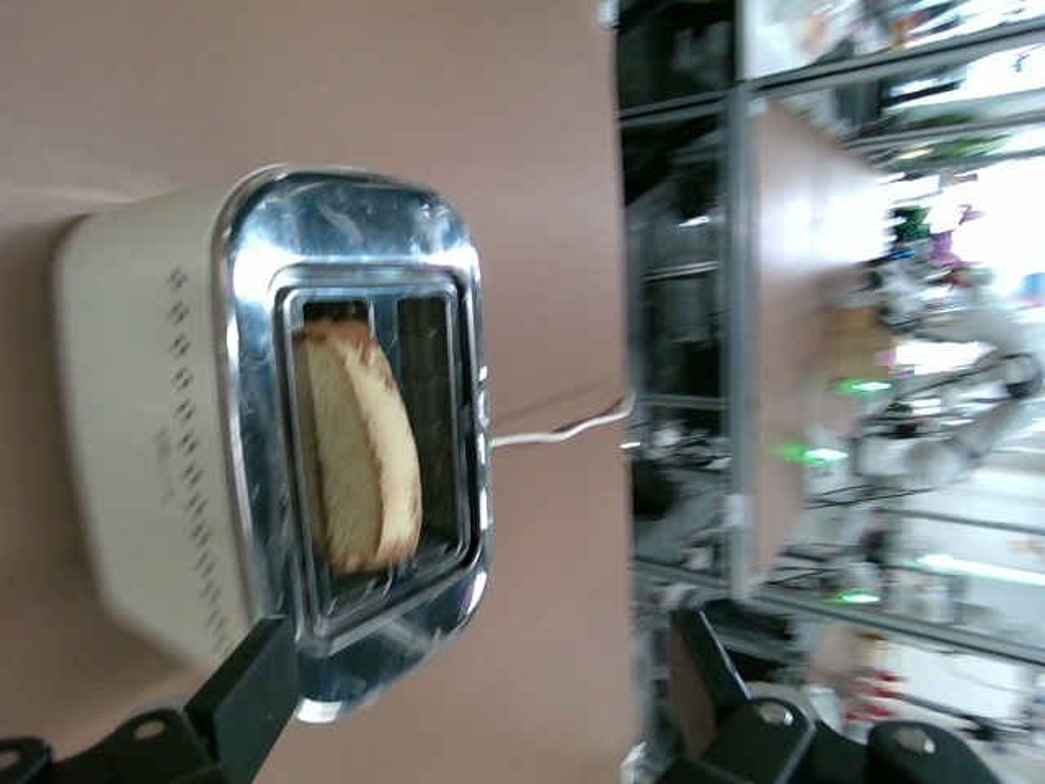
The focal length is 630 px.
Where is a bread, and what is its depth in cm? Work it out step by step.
Position in the image: (361, 449)
Opposite edges: (348, 318), (373, 570)
Apparent size = sqrt((373 - 348)^2 + (570 - 318)^2) = 253 px
True size ≈ 10.8 cm
Depth = focal length * true size / apparent size = 630 * 10.8 / 253 = 26.9 cm
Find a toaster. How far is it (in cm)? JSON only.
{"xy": [247, 474], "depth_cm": 24.6}
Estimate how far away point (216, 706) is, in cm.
11.3
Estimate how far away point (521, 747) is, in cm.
73.4
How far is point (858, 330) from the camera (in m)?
2.25
